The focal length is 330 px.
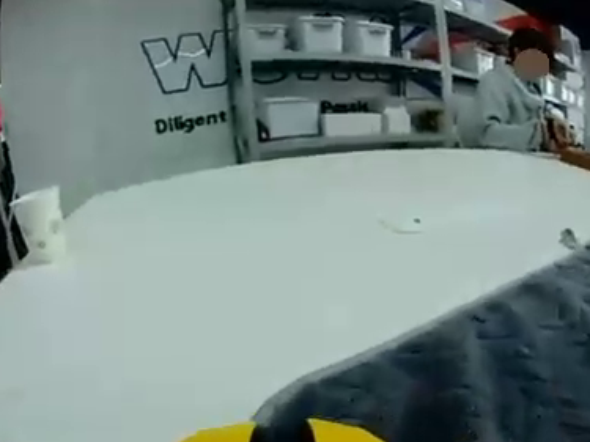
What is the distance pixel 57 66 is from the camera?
69.57 inches

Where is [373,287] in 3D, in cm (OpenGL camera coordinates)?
(5.4, -4.4, -21.9)

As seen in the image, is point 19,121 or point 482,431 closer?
point 482,431

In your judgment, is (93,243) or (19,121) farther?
(19,121)

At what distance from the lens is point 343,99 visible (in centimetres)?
268.2

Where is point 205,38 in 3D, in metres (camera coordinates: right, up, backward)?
(-0.640, 1.402, -2.189)

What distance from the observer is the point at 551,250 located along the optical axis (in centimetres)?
25.2

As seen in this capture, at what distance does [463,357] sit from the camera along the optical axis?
0.133 meters

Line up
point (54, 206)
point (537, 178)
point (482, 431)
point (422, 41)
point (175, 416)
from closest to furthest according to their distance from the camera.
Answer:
1. point (482, 431)
2. point (175, 416)
3. point (54, 206)
4. point (537, 178)
5. point (422, 41)

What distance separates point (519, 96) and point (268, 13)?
6.199ft

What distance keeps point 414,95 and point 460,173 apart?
258.6 centimetres

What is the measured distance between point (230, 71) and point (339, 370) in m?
2.524

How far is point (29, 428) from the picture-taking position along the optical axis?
10.3 centimetres

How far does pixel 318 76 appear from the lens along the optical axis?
255.5 centimetres

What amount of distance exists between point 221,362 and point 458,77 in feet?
11.416

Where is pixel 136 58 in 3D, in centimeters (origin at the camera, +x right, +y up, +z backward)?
(-111.8, 123.4, -204.3)

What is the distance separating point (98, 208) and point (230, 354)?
0.559m

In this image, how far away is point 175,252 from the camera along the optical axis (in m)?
0.311

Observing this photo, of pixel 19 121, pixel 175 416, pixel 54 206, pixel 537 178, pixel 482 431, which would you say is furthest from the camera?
pixel 19 121

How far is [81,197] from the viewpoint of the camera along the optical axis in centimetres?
208.8

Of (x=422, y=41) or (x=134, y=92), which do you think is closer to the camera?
(x=134, y=92)

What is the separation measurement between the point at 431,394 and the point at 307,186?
0.441 metres

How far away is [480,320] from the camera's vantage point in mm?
162
